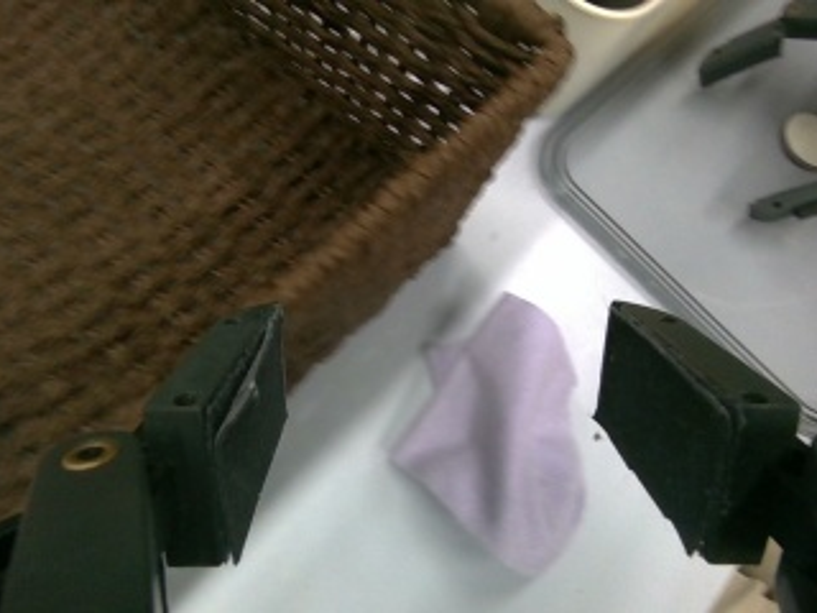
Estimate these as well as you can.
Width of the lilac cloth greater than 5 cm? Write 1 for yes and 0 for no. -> 1
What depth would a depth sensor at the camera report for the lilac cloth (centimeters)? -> 23.5 cm
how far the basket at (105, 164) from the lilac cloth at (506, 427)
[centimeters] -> 20.6 cm
